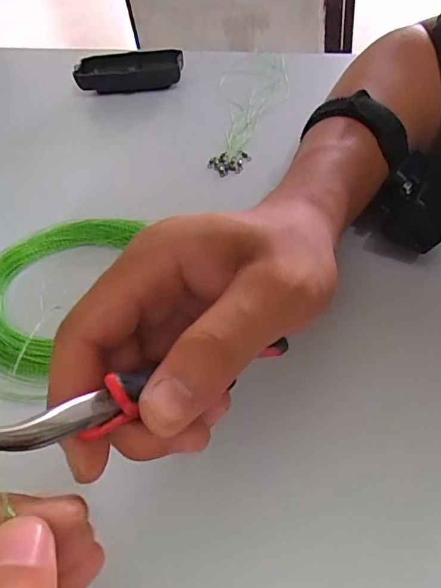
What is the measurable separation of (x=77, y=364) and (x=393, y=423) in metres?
0.173

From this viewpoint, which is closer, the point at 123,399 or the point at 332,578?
the point at 123,399

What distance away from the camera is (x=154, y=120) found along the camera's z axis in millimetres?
487

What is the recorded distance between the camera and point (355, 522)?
240 millimetres

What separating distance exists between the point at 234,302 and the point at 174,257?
28mm

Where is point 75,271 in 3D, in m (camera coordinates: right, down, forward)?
(-0.096, -0.016, 0.324)

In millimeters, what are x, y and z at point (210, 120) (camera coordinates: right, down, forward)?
(-11, -188, 504)

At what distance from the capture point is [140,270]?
16.9 centimetres

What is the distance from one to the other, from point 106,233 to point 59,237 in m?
0.034

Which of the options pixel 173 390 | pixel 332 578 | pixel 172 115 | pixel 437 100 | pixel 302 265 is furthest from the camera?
pixel 172 115

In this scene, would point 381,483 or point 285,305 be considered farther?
point 381,483

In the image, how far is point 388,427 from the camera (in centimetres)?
25.5

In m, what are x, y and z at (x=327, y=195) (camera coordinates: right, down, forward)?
(0.052, -0.048, 0.225)

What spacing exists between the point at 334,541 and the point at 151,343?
5.33 inches

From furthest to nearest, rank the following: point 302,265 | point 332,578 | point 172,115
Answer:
1. point 172,115
2. point 332,578
3. point 302,265

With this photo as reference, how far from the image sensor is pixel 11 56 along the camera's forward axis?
634 mm

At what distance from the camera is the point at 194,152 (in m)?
0.535

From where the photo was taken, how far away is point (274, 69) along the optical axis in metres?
0.494

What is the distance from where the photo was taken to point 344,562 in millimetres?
231

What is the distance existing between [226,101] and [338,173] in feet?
0.954

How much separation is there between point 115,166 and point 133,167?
0.064 ft

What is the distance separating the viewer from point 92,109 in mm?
501

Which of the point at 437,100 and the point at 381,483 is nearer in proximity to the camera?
the point at 381,483
